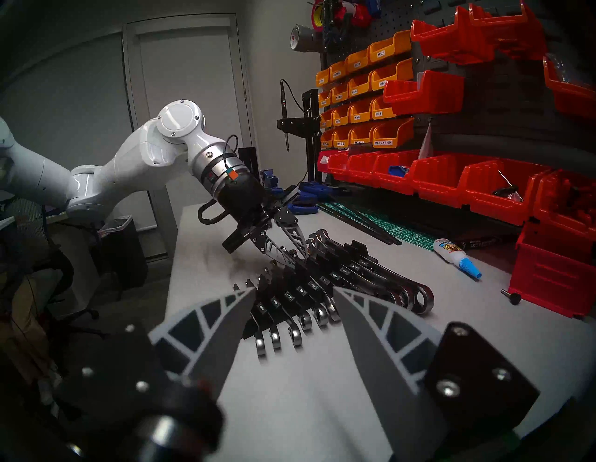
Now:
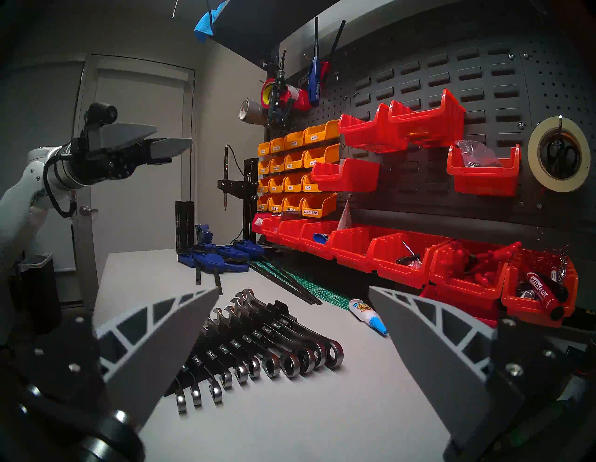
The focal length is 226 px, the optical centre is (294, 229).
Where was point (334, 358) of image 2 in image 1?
[423, 304]
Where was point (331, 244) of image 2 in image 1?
[412, 177]
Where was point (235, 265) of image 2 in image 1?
[304, 207]
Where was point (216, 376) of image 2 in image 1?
[295, 318]
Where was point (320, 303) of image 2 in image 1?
[400, 243]
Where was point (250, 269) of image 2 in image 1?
[319, 211]
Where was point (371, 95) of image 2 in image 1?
[441, 2]
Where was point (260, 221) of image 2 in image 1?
[326, 159]
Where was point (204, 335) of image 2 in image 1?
[281, 277]
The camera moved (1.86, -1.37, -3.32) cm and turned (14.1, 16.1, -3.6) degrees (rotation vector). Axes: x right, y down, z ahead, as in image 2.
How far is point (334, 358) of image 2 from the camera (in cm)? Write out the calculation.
In image 1: (423, 304)
Lens distortion: too large to triangulate
Depth by eye ≈ 28.1 cm
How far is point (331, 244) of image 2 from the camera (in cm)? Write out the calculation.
In image 1: (412, 177)
Lens distortion: small
Without the rotation = (412, 177) rotated by (-14.1, -16.1, 3.6) degrees = (339, 241)
Disparity in x = 339 - 331 = 8 px, too small to triangulate
Depth by eye ≈ 49.8 cm
